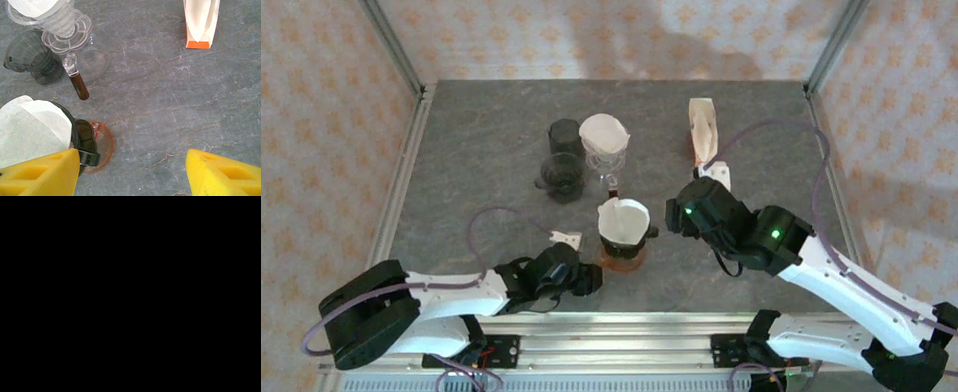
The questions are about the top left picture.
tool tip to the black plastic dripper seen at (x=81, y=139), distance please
about 12.3 cm

